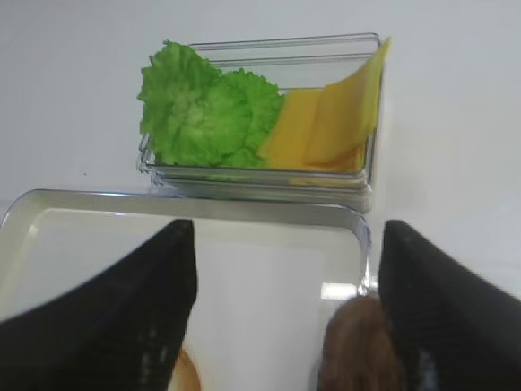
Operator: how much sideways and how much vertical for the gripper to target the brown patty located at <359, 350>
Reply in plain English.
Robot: Move the gripper 4.0 centimeters to the right and 12.2 centimeters down.
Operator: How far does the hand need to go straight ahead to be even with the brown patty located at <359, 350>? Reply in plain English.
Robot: 8.7 centimeters in the pointing direction.
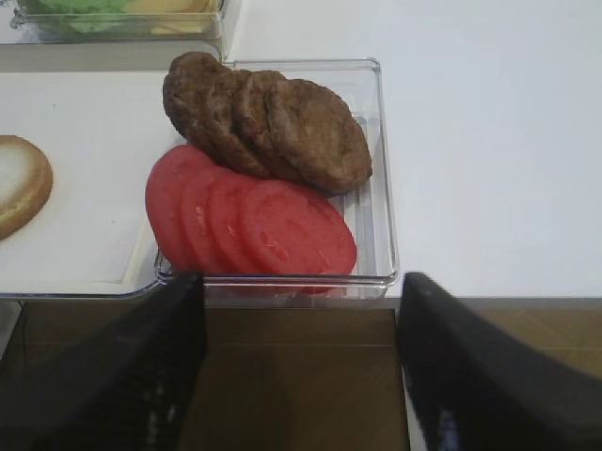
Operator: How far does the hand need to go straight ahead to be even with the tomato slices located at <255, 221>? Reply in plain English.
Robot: 14.6 centimeters in the pointing direction.
